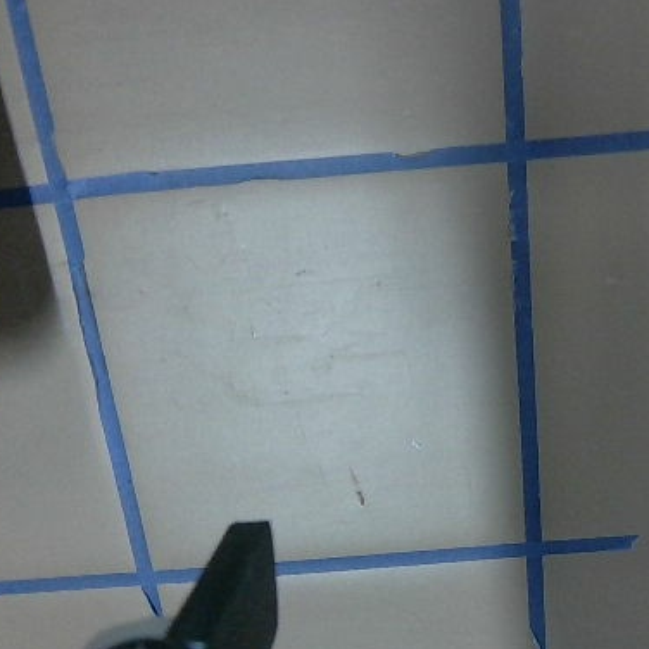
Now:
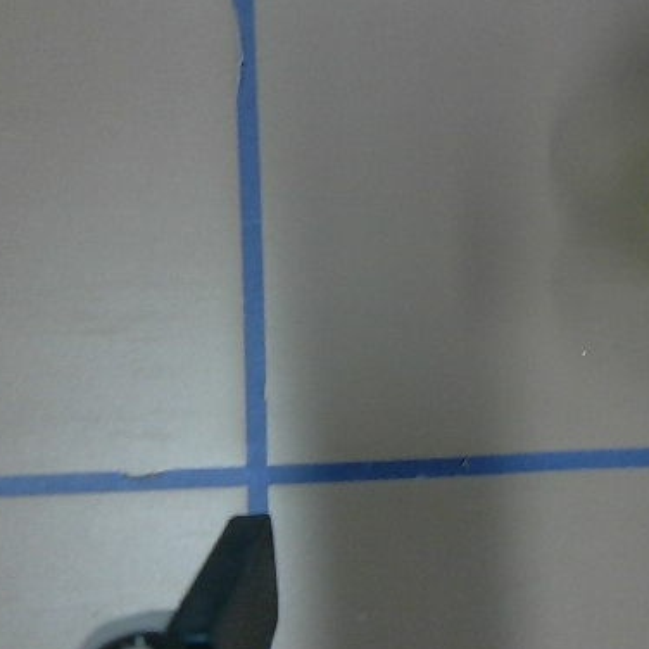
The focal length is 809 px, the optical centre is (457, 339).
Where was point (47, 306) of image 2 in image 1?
out of view
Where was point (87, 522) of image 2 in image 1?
[367, 202]
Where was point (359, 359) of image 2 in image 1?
[614, 30]
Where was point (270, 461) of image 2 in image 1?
[529, 137]
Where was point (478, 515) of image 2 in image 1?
out of view
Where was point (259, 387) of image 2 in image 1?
[518, 64]
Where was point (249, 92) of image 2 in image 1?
out of view
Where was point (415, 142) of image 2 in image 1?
out of view
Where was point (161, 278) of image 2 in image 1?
out of view
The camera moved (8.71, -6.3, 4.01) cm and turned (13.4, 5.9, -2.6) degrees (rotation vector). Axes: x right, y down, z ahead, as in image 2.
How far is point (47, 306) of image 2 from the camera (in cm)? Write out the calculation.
Same point in image 1: out of view, so can't triangulate
Depth by eye ≈ 37.5 cm
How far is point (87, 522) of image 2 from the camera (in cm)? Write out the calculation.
Same point in image 1: (367, 202)
Lens distortion: small
With the camera's turn undone = (367, 202) rotated by (-13.4, -5.9, 2.6) degrees = (285, 386)
Disparity in x = 285 − 87 = 198 px
Pixels from centre = 285 − 457 = -172 px
Depth = (focal length × move right − pixels from centre × move ahead) / disparity = (809 × 8.71 − (-172) × 4.01) / 198 = (7046.39 − (-689.72)) / 198 = 7736.11 / 198 = 39.1 cm
